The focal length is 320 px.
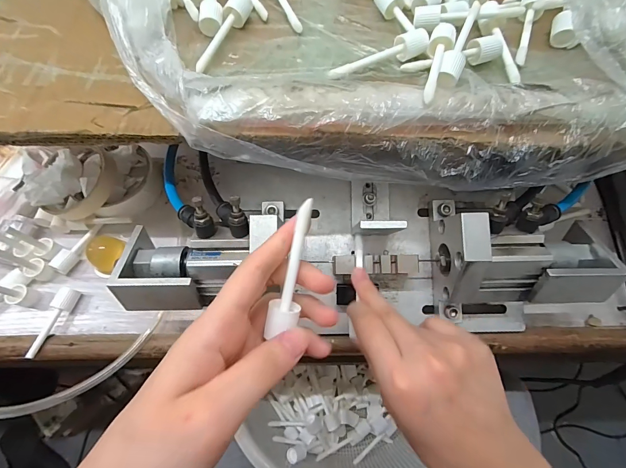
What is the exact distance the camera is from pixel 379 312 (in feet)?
0.750

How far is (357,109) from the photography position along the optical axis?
0.679ft

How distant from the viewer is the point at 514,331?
300 millimetres

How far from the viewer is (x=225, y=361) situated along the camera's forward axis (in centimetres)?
15.4

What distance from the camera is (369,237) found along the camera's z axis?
0.999ft

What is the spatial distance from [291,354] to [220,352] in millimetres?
34

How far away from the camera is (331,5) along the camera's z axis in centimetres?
28.3

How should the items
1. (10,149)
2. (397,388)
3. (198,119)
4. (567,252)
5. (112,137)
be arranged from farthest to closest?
1. (10,149)
2. (567,252)
3. (112,137)
4. (198,119)
5. (397,388)

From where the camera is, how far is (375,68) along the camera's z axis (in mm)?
247

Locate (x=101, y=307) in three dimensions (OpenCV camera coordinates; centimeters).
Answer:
(-20.8, 7.2, 32.5)

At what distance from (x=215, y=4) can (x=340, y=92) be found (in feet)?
0.468

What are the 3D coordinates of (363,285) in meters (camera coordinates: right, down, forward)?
(0.040, 0.040, 0.254)

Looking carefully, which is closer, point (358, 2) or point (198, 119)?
point (198, 119)

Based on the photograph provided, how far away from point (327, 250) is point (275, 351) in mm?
155

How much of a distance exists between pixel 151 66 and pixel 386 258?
22.7cm

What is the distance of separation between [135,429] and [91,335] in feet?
0.767

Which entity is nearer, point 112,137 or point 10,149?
point 112,137

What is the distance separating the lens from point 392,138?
21.3 cm

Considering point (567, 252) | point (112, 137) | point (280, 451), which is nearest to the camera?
point (112, 137)

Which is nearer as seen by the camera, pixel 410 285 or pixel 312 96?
pixel 312 96

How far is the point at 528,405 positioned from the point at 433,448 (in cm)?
42.3

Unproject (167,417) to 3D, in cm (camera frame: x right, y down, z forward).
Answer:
(-5.7, 7.2, 13.1)

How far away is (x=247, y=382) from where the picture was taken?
143 mm
